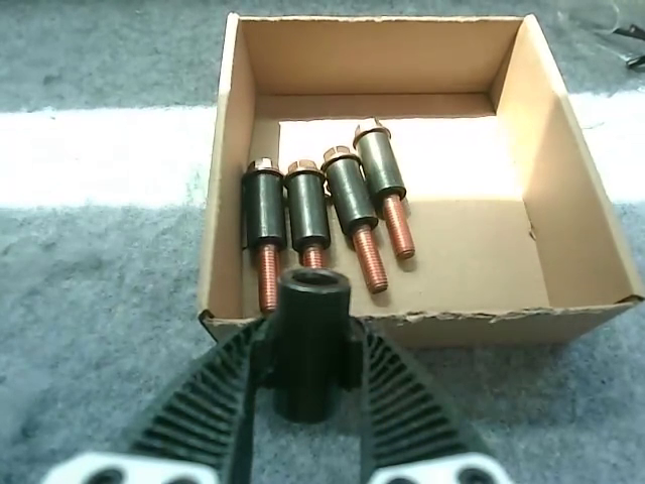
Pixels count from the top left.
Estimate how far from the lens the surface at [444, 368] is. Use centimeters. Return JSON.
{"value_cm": 19}
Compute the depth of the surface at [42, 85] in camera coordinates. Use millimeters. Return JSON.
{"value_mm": 263}
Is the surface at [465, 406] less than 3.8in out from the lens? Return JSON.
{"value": false}
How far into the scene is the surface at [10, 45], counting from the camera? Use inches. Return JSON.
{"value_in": 11}
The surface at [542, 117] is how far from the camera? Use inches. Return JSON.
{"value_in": 8}
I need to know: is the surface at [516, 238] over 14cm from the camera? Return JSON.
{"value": true}
